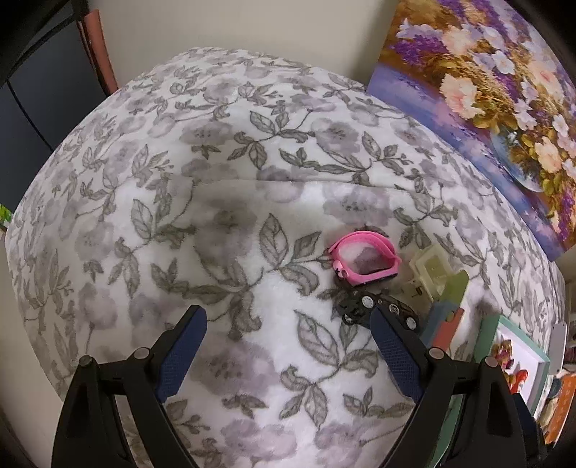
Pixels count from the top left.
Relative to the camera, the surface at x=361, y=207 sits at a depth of 21.9 centimetres.
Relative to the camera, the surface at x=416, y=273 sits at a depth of 17.8 centimetres.
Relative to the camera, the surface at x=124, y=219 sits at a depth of 19.6 centimetres.
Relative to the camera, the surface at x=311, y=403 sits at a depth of 15.3 centimetres.
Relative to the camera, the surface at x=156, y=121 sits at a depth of 25.4 centimetres.
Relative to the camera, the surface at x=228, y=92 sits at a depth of 28.1 centimetres.
